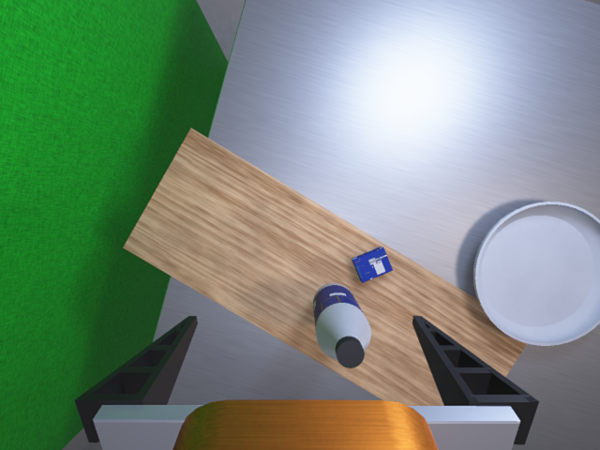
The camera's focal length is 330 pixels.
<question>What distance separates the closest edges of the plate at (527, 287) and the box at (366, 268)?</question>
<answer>around 4.8 inches</answer>
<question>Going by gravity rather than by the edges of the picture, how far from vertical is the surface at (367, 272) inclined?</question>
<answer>around 90 degrees</answer>
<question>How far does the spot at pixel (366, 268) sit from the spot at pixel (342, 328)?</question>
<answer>around 6.2 inches</answer>
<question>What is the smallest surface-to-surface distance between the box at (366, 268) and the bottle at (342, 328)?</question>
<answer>around 0.9 inches</answer>
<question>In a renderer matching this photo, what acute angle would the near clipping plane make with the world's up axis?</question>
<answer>around 87 degrees</answer>
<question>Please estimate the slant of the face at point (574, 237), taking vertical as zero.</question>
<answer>around 90 degrees</answer>
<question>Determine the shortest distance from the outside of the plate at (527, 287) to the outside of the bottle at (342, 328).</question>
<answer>around 7.2 inches</answer>
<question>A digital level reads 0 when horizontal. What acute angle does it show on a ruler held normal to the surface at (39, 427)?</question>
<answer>around 0 degrees</answer>
